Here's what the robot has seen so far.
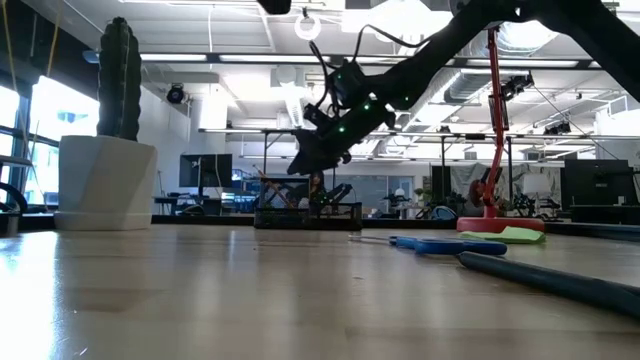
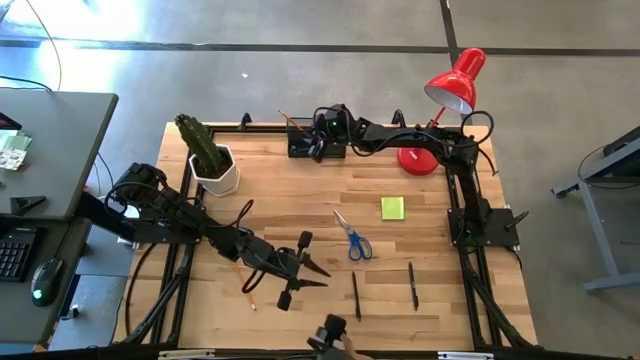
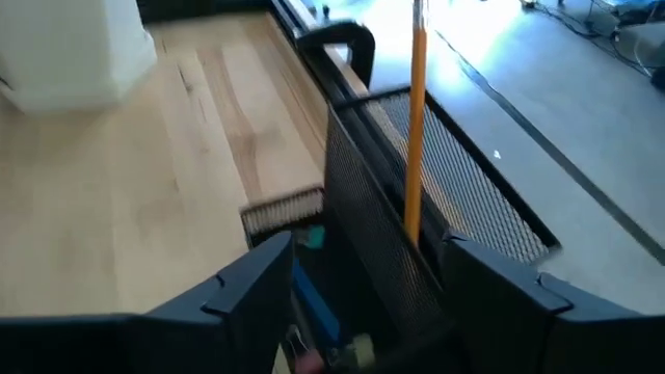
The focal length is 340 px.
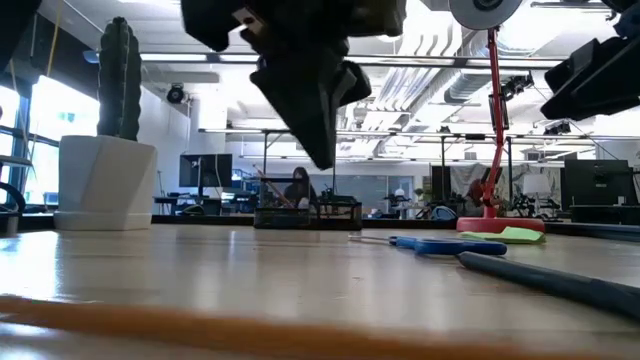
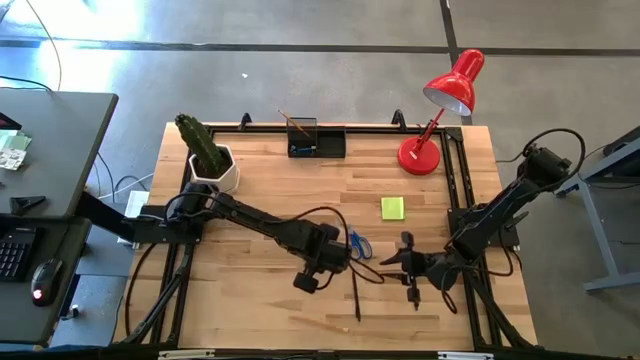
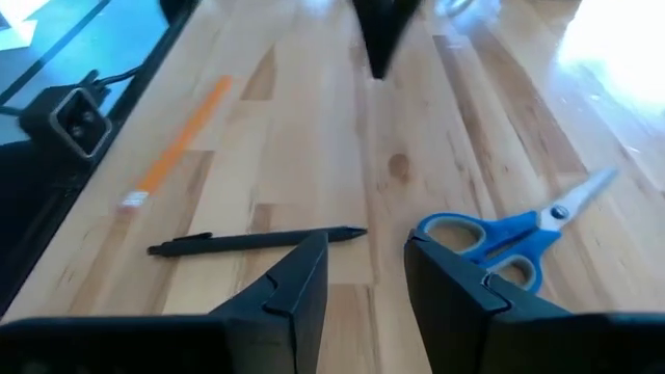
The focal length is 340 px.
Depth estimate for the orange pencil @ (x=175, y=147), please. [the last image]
About 29.8 cm from the camera.

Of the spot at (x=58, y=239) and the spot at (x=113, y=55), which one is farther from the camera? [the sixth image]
The spot at (x=113, y=55) is further.

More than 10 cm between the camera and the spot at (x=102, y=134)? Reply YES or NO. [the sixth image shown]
YES.

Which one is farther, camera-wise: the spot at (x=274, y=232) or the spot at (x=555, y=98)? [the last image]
The spot at (x=555, y=98) is the farther one.

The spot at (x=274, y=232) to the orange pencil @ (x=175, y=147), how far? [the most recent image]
Roughly 13.6 cm.

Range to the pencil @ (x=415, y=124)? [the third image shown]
Close to 16.3 cm.

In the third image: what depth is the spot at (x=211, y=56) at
34.3 cm from the camera.

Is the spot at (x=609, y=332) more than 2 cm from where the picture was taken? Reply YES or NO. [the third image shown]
YES.

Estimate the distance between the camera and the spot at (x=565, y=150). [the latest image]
29.6 cm or so.

